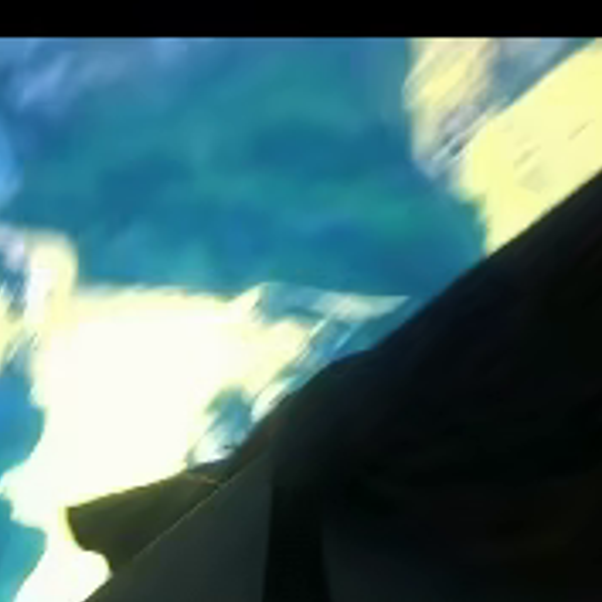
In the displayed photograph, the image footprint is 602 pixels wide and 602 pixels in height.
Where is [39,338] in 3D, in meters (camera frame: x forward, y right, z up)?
(0.559, -0.181, -0.026)

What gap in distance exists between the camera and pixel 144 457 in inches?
21.03

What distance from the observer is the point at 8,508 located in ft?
1.71

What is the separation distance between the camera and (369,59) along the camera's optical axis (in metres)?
0.64

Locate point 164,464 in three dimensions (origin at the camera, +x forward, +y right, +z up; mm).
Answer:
(533, -90, -108)

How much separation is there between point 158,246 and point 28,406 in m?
0.14

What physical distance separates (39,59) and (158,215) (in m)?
0.17

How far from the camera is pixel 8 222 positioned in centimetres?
58.7

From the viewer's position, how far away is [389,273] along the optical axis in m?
0.58

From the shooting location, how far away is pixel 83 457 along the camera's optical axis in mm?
533

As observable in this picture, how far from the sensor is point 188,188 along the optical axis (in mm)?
600

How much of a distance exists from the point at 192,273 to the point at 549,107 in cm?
29.8

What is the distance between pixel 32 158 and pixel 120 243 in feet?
0.32

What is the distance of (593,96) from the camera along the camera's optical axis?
63.5 cm

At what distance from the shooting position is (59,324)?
0.56 m

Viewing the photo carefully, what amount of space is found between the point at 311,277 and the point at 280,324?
4.1 centimetres

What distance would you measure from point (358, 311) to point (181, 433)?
148 mm

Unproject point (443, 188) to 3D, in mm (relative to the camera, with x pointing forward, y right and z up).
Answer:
(606, 104, 82)
